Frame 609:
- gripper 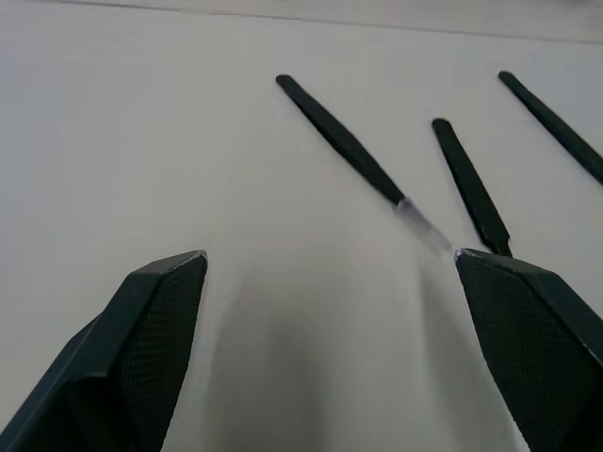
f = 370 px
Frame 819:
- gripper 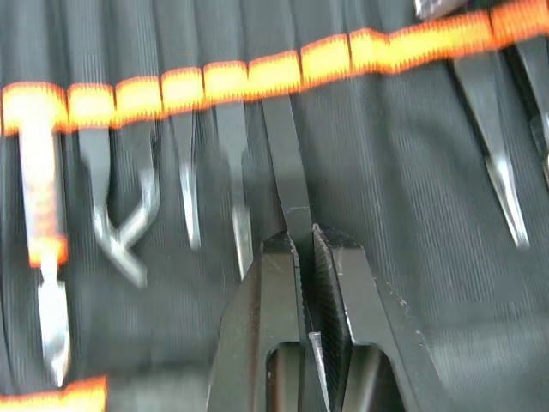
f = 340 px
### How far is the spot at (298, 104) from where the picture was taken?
10.8 centimetres

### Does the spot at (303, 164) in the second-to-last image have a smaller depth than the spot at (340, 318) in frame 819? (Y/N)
N

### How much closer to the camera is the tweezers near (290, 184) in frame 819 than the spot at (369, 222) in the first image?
2.7 centimetres

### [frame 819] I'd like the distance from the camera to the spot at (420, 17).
10.7 centimetres

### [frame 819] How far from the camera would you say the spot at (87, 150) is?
10.9 centimetres

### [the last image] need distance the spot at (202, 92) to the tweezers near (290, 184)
4.2 centimetres

